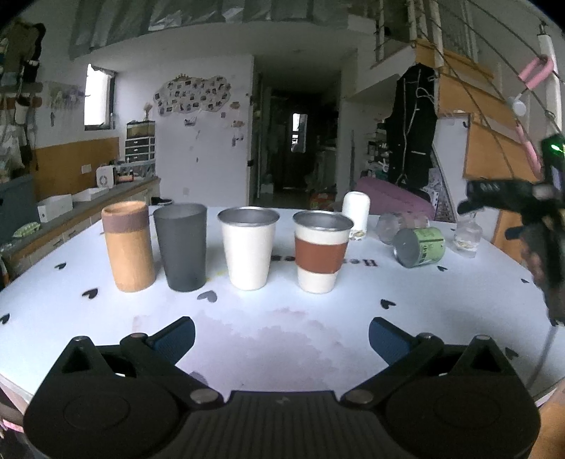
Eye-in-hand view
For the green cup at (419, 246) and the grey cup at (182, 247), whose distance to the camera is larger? The green cup, I'd say.
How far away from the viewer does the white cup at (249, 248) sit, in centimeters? Estimated at 34.1 cm.
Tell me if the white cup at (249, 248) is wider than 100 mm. no
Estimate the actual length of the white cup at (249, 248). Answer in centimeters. It's about 11.8 cm long.
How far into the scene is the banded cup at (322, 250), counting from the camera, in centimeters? 33.8 cm from the camera.
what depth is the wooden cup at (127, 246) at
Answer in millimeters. I'd estimate 315 mm.
